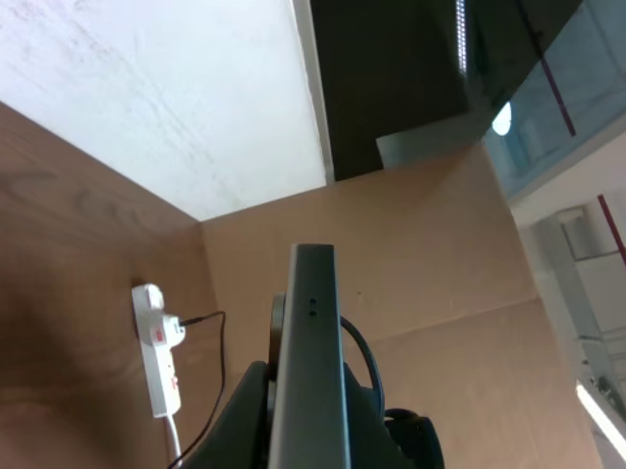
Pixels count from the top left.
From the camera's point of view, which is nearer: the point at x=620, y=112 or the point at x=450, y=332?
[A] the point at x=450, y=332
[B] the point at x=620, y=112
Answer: A
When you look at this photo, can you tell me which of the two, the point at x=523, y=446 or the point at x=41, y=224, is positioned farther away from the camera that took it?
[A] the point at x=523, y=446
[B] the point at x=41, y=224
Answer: A
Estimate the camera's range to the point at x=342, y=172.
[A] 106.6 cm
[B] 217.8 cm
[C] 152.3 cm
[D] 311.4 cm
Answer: A
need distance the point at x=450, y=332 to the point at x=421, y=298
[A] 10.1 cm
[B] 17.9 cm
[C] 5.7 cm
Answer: A
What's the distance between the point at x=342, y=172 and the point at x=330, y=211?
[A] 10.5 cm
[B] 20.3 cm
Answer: A
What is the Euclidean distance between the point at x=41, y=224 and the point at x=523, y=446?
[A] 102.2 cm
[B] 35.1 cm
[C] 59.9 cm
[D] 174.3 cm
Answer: A
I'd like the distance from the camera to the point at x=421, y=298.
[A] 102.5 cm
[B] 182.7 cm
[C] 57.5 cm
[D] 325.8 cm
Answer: A
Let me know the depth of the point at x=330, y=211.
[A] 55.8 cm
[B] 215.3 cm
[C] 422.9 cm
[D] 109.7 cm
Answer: D
